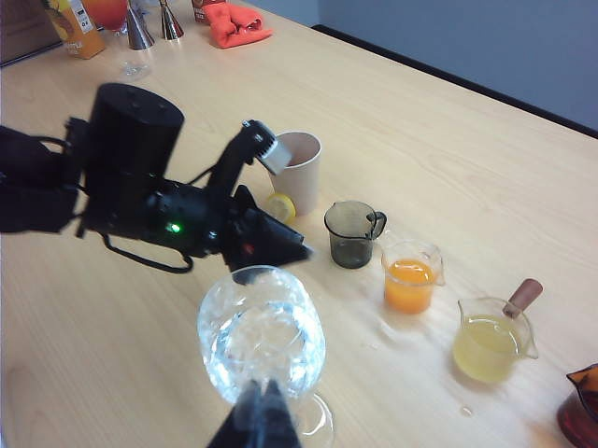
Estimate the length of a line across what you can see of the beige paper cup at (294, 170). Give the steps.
Physical size ≈ 9.0 cm
Opposite edges: (292, 201), (298, 130)
Apparent size = sqrt((298 - 292)^2 + (201 - 130)^2) = 71 px
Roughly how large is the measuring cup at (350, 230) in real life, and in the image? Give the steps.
Physical size ≈ 7.6 cm
Opposite edges: (336, 262), (362, 203)
Apparent size = sqrt((362 - 336)^2 + (262 - 203)^2) = 64 px
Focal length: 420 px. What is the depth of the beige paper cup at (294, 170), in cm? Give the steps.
Depth = focal length * physical size / apparent size = 420 * 9.0 / 71 = 53.2 cm
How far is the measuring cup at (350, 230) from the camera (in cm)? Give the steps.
Depth = focal length * physical size / apparent size = 420 * 7.6 / 64 = 49.9 cm
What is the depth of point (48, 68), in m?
0.965
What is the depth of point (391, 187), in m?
0.589
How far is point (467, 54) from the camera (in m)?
1.945
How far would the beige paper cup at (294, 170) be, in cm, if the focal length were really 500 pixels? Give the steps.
Depth = focal length * physical size / apparent size = 500 * 9.0 / 71 = 63.4 cm
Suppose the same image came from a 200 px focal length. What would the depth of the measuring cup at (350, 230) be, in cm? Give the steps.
Depth = focal length * physical size / apparent size = 200 * 7.6 / 64 = 23.8 cm
